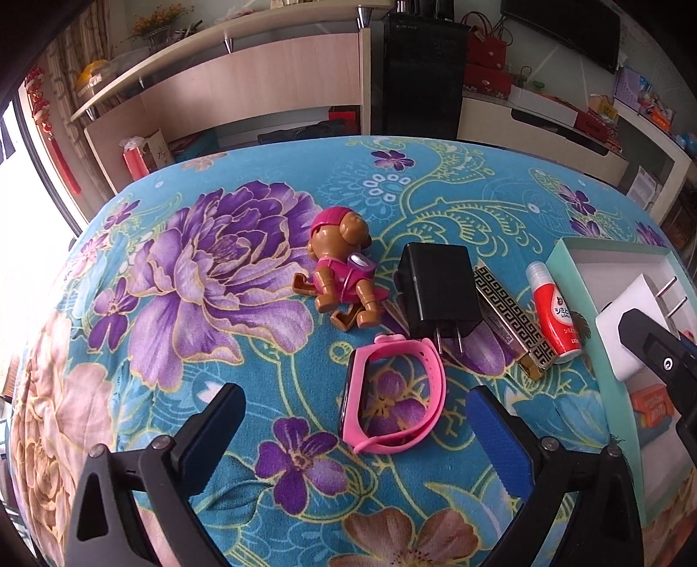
<question>Compared with point (160, 247), is point (443, 451) closer to the camera? Answer yes or no.</question>
<answer>Yes</answer>
<question>Verify: point (526, 444) has smaller depth from the camera than point (376, 313). Answer yes or no.</question>
<answer>Yes</answer>
<question>How distant is point (200, 276) from point (160, 247)? No need to be exact. Reply in plain English.</question>
<answer>Somewhere around 3 inches.</answer>
<question>How far is it from point (561, 422) over to point (265, 284)? No need to be exact. Reply in plain English.</question>
<answer>approx 8 inches</answer>
<question>I'm trying to tell which is farther from the camera, point (561, 422) or point (200, 276). Reply in plain English.</question>
<answer>Point (200, 276) is further.</answer>
<question>How much distance separates the camera from point (265, 284)? No need to be exact. Reply in plain English.</question>
<answer>It's roughly 7 inches from the lens.</answer>
